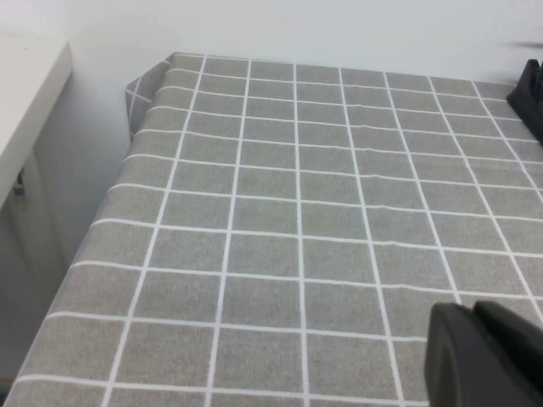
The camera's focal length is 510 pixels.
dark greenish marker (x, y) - not visible
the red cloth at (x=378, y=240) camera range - red cloth not visible
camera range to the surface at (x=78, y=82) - 59.0 centimetres
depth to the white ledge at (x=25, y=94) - 48.2 centimetres
